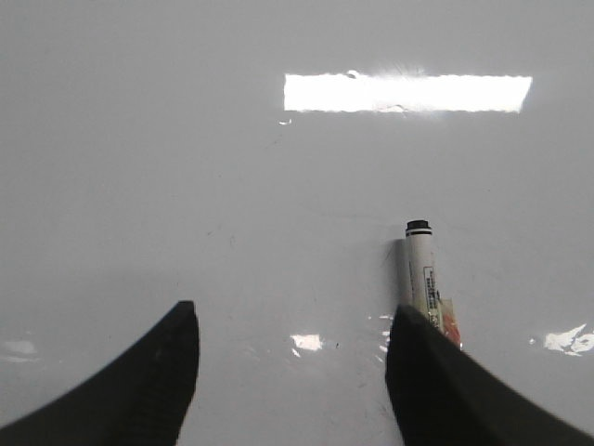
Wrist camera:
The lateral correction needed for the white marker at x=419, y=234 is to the right.
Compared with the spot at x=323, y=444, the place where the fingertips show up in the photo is higher.
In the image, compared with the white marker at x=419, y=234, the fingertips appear lower.
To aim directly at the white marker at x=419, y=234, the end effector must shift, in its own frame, down.
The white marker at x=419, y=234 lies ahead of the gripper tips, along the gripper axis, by 6.3 inches.
